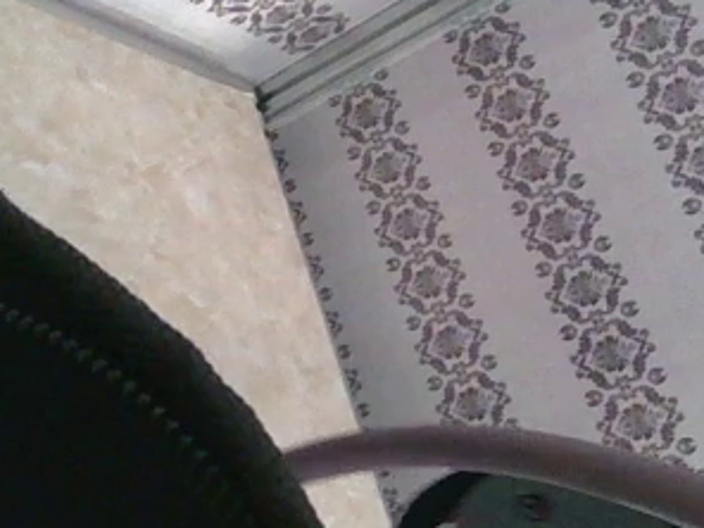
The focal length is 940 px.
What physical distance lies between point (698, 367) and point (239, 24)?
485 millimetres

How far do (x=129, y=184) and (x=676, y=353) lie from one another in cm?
45.6

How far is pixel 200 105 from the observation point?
793mm

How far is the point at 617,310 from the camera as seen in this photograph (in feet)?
2.62

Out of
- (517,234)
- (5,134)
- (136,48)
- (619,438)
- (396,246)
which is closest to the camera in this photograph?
(5,134)

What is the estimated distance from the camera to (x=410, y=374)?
0.88 m

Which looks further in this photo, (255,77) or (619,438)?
(255,77)

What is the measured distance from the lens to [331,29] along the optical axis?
2.927 feet

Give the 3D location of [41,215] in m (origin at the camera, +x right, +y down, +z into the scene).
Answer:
(-0.190, -0.030, 0.565)

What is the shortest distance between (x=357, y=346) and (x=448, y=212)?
0.16 m

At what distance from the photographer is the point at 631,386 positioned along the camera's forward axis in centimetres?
79.0

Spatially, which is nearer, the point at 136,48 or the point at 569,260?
the point at 136,48

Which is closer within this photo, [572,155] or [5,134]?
[5,134]

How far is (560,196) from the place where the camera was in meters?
0.83

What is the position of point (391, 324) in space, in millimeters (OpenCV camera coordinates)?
(37, 58, 897)

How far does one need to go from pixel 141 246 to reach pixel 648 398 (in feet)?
1.42

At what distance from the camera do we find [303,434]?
0.72 meters

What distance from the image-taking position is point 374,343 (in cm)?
90.3

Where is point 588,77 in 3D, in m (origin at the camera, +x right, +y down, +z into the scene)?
(0.206, -0.163, 0.823)

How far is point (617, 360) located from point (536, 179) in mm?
172

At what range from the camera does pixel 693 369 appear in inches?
30.21

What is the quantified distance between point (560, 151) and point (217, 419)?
795 mm

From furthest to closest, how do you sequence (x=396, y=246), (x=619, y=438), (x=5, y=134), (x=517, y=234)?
(x=396, y=246) > (x=517, y=234) > (x=619, y=438) > (x=5, y=134)
